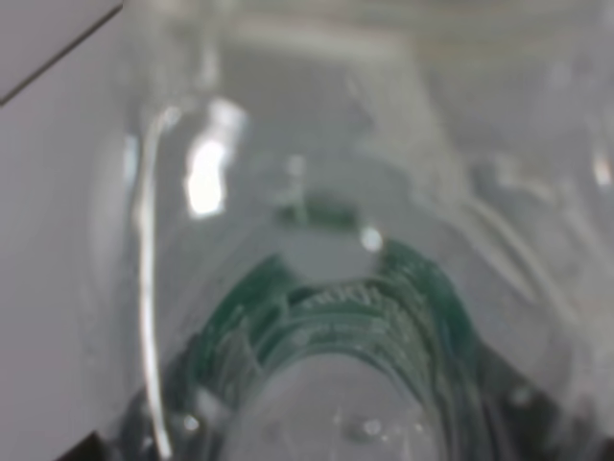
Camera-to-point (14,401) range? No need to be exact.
~10 inches.
